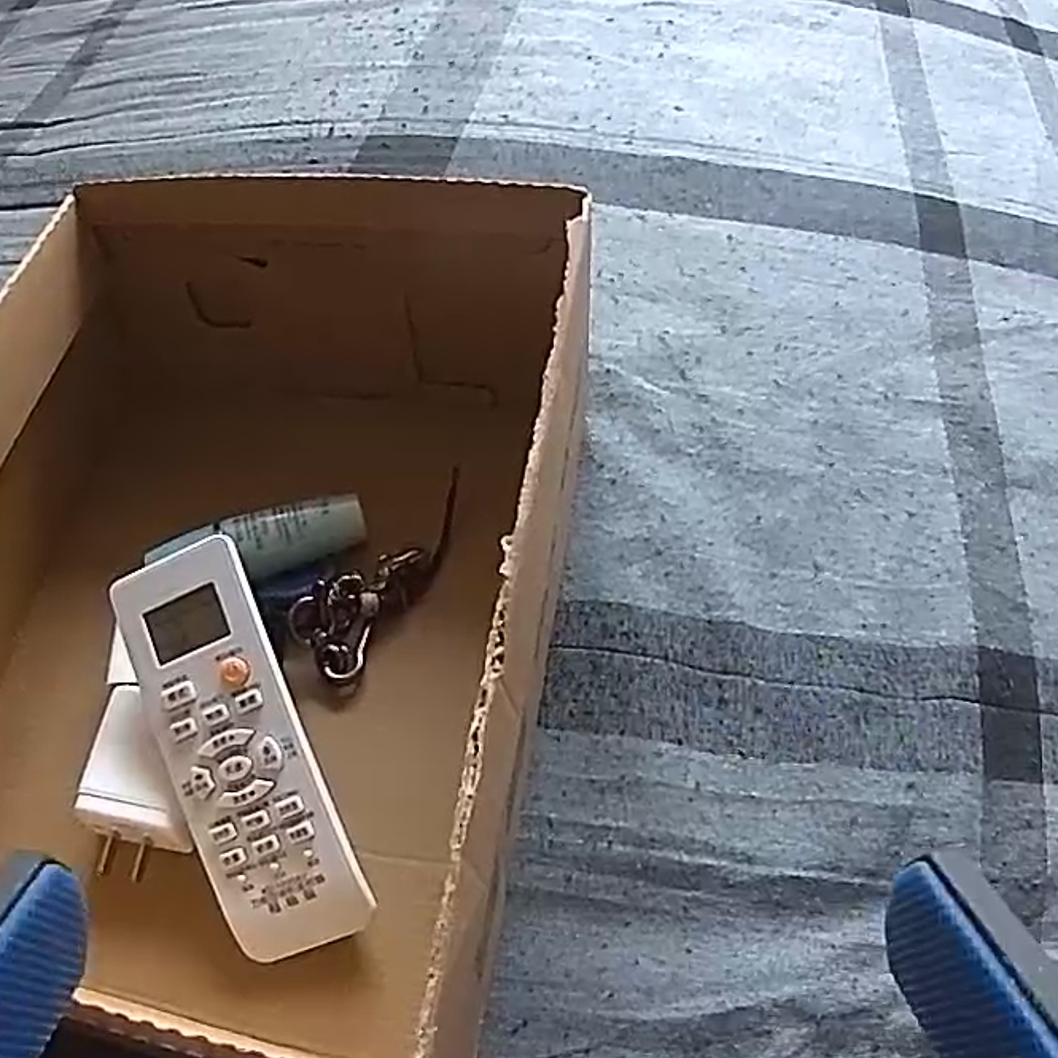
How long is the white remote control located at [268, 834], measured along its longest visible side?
13.4 centimeters
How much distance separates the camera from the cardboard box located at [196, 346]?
42.3 centimeters
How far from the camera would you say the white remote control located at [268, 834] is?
29.2 centimeters
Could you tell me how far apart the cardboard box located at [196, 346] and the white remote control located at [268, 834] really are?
23.6 centimeters
